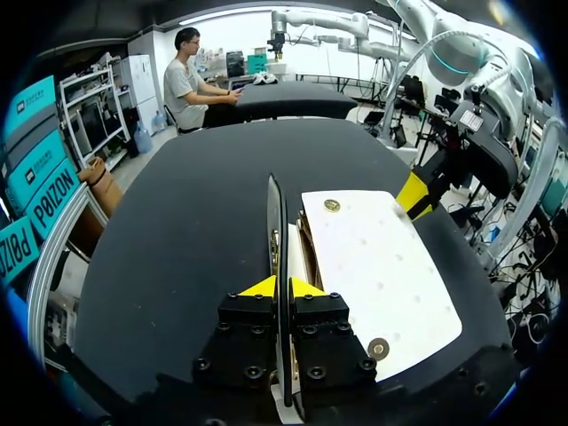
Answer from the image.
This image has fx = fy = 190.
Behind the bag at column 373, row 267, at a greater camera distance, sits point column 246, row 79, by 330.9 cm.
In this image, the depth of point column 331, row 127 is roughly 54.3 cm.
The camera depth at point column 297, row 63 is 352.6 cm.
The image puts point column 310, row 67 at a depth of 360.2 cm.
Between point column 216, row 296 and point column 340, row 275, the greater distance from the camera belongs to point column 216, row 296.
